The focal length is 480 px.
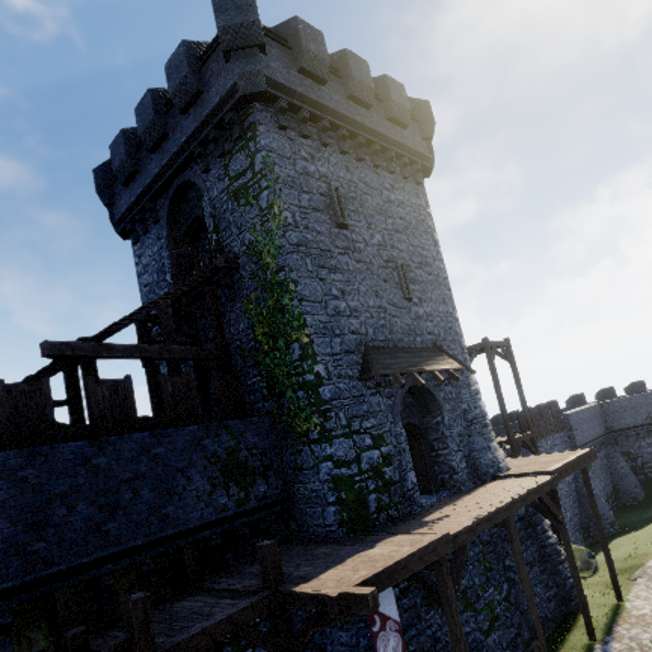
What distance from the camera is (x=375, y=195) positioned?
19661mm

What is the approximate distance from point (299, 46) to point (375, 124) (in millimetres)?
4346

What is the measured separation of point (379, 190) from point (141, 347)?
1135 cm

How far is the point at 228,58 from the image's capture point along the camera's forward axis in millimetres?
16261

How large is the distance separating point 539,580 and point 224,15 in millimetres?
22348

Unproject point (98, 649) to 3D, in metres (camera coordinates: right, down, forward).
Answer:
(-4.10, 5.83, 8.07)

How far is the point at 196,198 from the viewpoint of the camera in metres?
19.5

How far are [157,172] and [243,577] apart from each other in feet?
50.4

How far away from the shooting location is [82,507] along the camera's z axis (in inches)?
398

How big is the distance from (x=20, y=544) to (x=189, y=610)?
3.62 metres

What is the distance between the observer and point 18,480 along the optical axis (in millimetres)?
9399

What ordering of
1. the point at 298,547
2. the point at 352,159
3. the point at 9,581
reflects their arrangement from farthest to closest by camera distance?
the point at 352,159, the point at 298,547, the point at 9,581

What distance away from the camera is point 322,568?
34.5 ft

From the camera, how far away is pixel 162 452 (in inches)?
471

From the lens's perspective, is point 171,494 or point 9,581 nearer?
point 9,581

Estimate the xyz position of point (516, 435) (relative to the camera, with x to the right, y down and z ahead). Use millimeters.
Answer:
(11807, 6848, 29492)

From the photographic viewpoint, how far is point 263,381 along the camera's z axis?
15733mm

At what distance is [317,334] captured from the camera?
48.6ft

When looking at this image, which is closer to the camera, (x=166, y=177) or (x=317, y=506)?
(x=317, y=506)

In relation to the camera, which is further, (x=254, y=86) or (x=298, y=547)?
(x=254, y=86)

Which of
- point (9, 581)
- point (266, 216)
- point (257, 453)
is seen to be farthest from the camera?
point (266, 216)

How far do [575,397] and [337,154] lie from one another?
3878cm

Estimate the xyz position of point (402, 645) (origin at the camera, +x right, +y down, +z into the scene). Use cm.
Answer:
(165, 689, 977)
